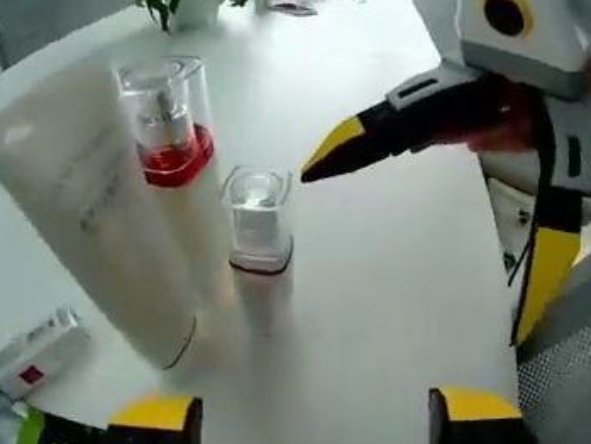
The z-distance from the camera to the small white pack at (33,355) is 17.6 cm.
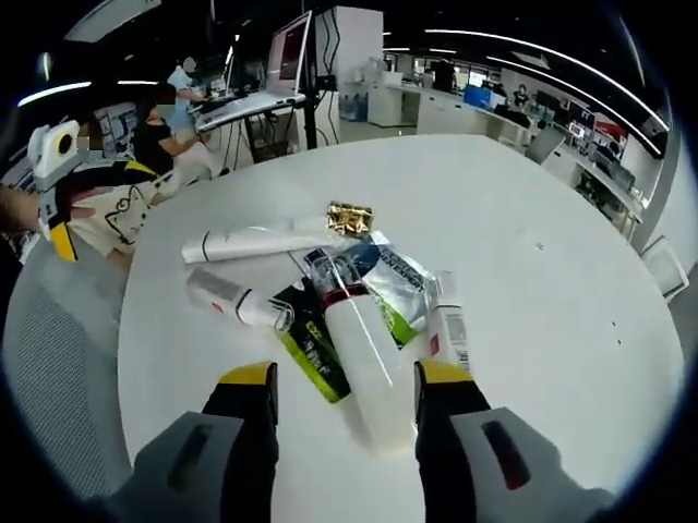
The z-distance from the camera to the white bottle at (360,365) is 14.2 cm.
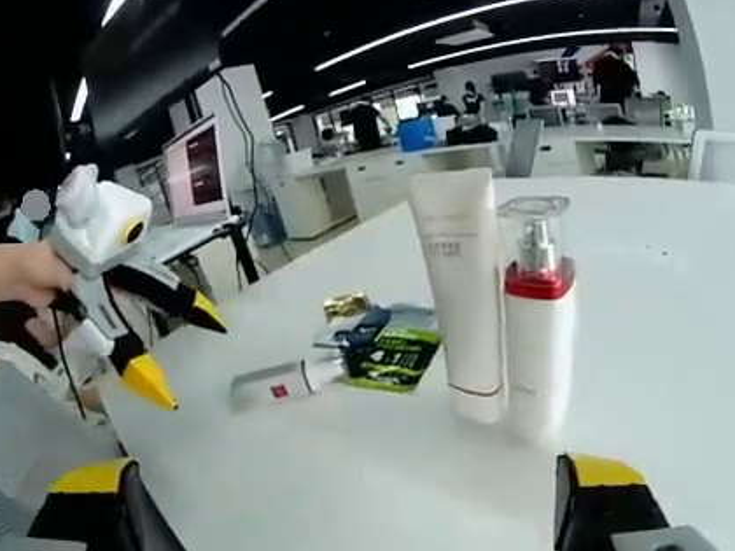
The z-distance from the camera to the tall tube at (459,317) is 23.7 cm.
